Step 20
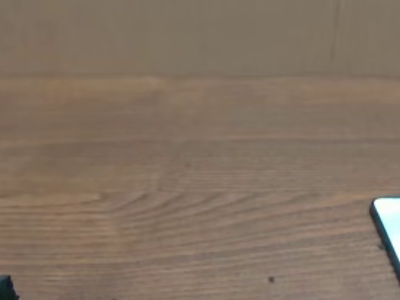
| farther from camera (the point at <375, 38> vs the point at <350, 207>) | the point at <375, 38> |
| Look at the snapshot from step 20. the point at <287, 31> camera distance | 0.580 meters |
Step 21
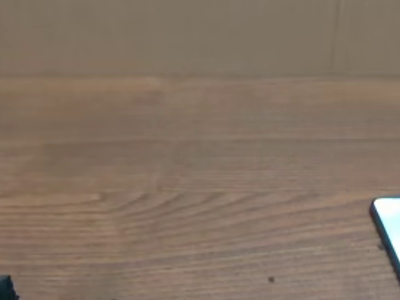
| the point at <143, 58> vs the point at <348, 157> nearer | the point at <348, 157> |
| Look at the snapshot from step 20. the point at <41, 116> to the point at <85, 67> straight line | 0.115 meters |
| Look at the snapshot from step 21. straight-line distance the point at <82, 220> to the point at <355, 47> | 0.403 meters |
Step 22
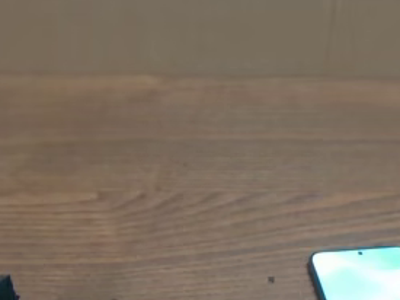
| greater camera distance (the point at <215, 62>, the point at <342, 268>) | the point at <215, 62> |
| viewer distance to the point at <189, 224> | 0.369 meters |
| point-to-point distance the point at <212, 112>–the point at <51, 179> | 0.191 meters |
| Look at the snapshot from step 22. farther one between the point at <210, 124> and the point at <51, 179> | the point at <210, 124> |
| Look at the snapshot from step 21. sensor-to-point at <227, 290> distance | 0.314 meters |
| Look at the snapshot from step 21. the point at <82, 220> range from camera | 0.379 meters |
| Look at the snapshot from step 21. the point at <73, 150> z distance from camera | 0.466 meters |
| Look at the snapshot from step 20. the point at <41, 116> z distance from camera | 0.526 meters |
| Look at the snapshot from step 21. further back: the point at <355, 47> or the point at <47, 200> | the point at <355, 47> |
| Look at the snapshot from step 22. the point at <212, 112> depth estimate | 0.527 meters |
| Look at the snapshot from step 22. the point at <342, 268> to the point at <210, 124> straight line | 0.232 meters |
